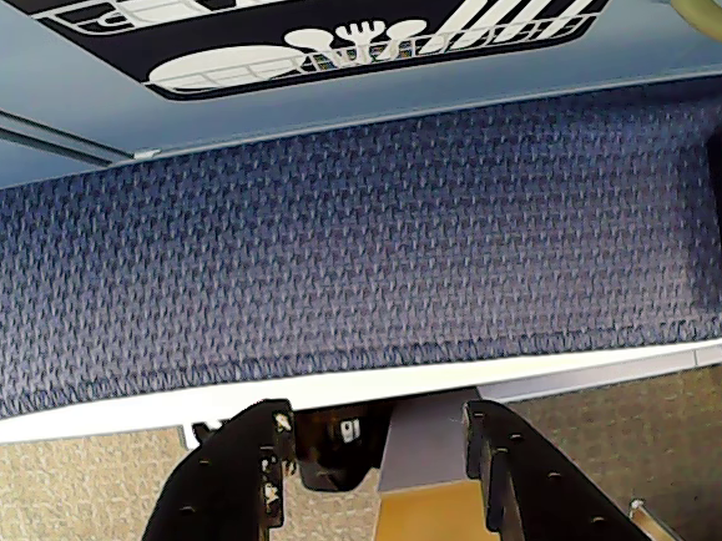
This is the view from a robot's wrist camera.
Less than 20 cm from the camera: is that where pixel [655, 137] is?
Answer: No.
For this image, determine the depth of pixel [182, 304]. I need it in cm.
Answer: From the look of it, pixel [182, 304] is 34.4 cm from the camera.
How far away from the viewer does pixel [481, 104] sit? I need it in cm.
Answer: The z-distance from the camera to pixel [481, 104] is 32.1 cm.
Is it the case that pixel [338, 33] lies farther from the camera than pixel [144, 137]?
Answer: No.
Length of the straight line joining pixel [182, 304] and pixel [291, 156]? I need it in cm.
Answer: The direct distance between pixel [182, 304] and pixel [291, 156] works out to 7.7 cm.
distance camera pixel [291, 156]
I need it in cm.
Answer: Pixel [291, 156] has a depth from the camera of 33.2 cm.
